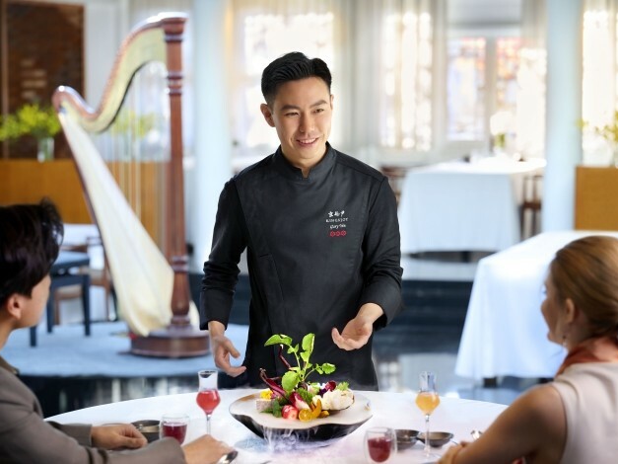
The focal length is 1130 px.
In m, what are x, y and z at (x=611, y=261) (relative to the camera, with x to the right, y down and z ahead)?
(0.45, 0.04, 1.70)

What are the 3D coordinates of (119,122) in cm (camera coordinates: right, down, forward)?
(-136, -78, 811)

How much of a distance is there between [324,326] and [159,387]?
139 inches

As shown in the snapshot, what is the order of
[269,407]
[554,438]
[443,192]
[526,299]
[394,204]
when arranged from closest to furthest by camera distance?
[554,438] → [269,407] → [394,204] → [526,299] → [443,192]

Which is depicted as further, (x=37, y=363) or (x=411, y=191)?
(x=411, y=191)

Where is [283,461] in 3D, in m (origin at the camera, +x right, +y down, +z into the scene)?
(-0.05, 0.43, 2.14)

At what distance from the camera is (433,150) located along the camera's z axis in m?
13.2

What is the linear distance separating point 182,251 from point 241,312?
6.20 ft

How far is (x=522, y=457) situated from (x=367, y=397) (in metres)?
0.78

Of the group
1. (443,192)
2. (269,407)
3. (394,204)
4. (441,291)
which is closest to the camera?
(269,407)

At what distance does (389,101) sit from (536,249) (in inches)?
274

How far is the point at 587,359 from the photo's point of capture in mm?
1771

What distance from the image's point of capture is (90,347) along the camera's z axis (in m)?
7.15

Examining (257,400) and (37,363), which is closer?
(257,400)

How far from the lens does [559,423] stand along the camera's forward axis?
172cm

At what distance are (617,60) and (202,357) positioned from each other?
24.7ft

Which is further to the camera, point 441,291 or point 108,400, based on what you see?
point 441,291

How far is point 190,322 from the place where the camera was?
22.8 feet

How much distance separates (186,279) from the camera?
6790 mm

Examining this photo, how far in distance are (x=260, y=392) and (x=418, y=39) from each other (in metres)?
10.9

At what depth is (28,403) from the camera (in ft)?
5.76

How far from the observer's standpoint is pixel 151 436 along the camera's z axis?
2.31 metres

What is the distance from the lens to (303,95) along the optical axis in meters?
2.52
